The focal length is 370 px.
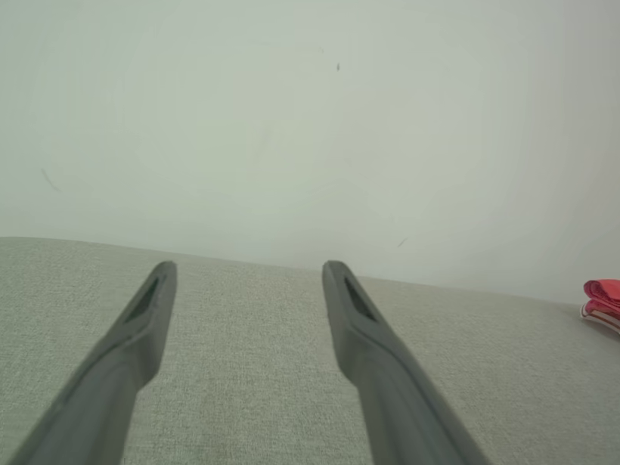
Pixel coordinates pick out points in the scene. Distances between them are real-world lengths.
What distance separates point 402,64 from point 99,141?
0.432m

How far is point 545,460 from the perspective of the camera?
0.253 m

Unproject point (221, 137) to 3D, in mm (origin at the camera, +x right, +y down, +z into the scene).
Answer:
(-125, -133, 506)

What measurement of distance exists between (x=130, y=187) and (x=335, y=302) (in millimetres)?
492

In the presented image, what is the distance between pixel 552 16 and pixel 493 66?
0.105 metres

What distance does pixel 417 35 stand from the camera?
1.722 feet

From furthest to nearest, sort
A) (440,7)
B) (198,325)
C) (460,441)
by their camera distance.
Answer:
(440,7) → (198,325) → (460,441)

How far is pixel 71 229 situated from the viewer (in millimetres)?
497

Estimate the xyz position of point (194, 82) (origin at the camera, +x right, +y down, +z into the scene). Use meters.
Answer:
(-0.153, -0.200, 0.473)

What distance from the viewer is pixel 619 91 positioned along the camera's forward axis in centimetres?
62.5

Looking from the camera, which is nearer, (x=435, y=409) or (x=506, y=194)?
(x=435, y=409)

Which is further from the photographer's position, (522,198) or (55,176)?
(522,198)

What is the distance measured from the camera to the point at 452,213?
635 millimetres

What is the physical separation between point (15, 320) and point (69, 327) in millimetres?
42

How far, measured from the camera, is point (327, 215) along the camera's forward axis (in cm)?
58.5

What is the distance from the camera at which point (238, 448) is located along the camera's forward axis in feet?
0.644

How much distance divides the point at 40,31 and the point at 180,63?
0.180 meters

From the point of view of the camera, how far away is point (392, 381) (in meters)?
0.071

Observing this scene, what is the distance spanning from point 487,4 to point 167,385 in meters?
0.608

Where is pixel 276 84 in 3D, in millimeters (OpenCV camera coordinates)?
(-47, -201, 500)

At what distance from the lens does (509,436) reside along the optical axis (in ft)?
0.865

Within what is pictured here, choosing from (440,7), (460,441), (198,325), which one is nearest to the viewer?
(460,441)

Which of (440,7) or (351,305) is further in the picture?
(440,7)
